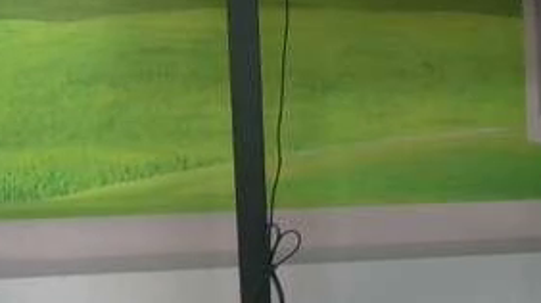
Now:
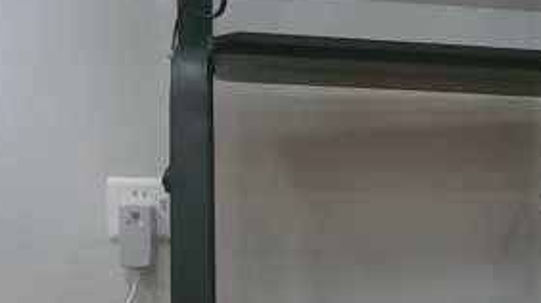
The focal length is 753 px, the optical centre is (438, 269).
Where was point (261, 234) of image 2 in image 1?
out of view
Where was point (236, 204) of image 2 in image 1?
out of view
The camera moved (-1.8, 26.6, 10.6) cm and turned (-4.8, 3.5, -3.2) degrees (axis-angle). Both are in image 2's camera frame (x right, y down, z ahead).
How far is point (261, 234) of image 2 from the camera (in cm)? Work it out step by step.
Same point in image 1: out of view, so can't triangulate
Depth ≈ 109.1 cm
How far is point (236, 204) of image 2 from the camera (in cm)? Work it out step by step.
Same point in image 1: out of view, so can't triangulate
Depth ≈ 107.7 cm
